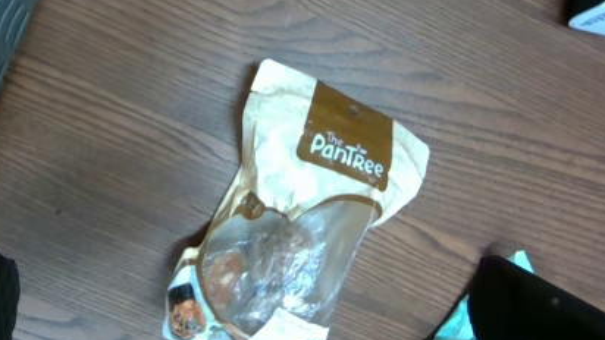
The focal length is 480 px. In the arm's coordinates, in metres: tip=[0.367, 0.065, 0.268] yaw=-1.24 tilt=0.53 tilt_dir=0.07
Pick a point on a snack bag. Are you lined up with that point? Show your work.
Snack bag: pixel (334, 160)
Spot straight below the gripper: (183, 170)
Error right in the image ≈ 0.101 m
Error up in the image ≈ 0.011 m
Image right, in the arm's axes = (cos(yaw), sin(yaw)) = (cos(-1.24), sin(-1.24)) = (0.325, -0.946)
Image up, in the arm's axes = (-sin(yaw), cos(yaw)) = (0.946, 0.325)
Move = error right · image right + error up · image up = 0.101 · (0.325, -0.946) + 0.011 · (0.946, 0.325) = (0.043, -0.092) m
Target = tip + move = (0.367, 0.065) + (0.043, -0.092) = (0.410, -0.027) m
Distance to move = √(0.043² + (-0.092)²) = 0.102 m
Lined up (within 0.02 m)? 0.102 ≥ 0.02, so no
